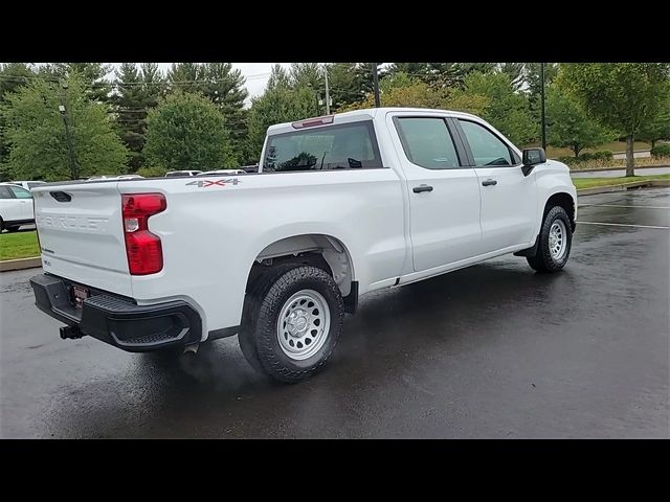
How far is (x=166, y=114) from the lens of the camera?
3597 centimetres

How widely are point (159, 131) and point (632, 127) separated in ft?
93.5

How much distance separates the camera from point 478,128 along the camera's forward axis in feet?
19.2

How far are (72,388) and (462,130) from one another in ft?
14.3

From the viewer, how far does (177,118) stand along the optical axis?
35938 mm

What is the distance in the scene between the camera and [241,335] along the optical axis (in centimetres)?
381

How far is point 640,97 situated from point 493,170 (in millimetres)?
20778

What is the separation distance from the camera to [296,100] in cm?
3956

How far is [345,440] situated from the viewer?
3080 mm

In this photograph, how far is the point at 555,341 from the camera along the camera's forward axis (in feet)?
14.6

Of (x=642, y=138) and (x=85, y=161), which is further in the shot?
(x=642, y=138)

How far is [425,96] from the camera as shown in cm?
2569

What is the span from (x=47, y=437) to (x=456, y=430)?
2521 millimetres

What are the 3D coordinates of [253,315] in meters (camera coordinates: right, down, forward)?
(-0.57, 0.46, 3.73)

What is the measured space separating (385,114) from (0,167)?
39.0m

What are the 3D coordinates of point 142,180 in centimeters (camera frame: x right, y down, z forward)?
(-122, -45, 335)

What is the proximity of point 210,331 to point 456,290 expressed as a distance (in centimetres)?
363

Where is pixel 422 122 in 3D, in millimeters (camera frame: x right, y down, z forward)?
(856, -1256, 5168)

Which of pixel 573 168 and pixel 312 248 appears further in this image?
pixel 573 168

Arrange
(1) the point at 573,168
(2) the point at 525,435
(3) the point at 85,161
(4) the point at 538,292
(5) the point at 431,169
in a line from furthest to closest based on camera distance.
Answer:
(1) the point at 573,168 > (3) the point at 85,161 > (4) the point at 538,292 > (5) the point at 431,169 > (2) the point at 525,435

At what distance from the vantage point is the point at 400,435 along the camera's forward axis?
122 inches

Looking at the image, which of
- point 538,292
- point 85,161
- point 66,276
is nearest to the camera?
point 66,276

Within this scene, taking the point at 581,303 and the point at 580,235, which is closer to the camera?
the point at 581,303
